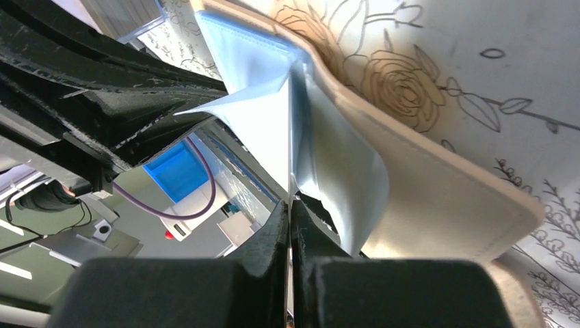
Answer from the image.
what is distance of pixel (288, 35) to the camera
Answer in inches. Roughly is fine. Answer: 4 in
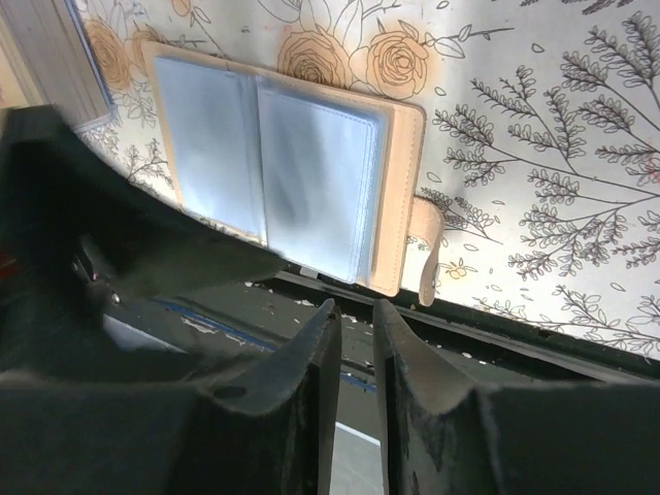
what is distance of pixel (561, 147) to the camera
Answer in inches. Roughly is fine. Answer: 6 in
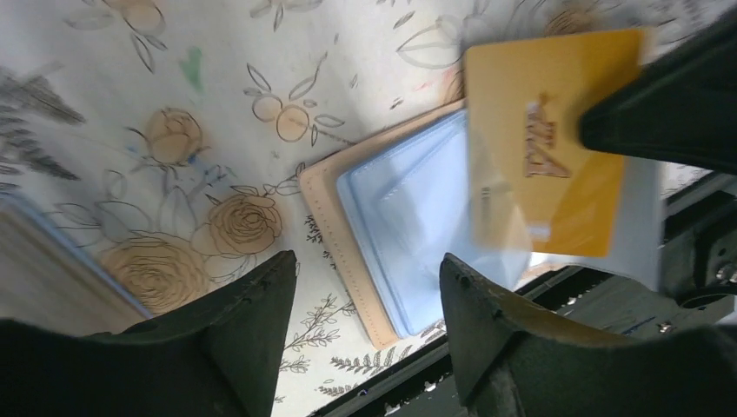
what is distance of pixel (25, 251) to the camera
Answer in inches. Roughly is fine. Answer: 5 in
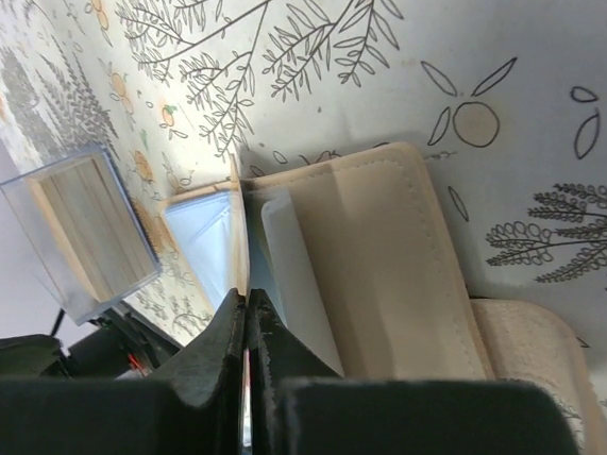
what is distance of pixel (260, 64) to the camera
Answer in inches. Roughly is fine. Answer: 5 in
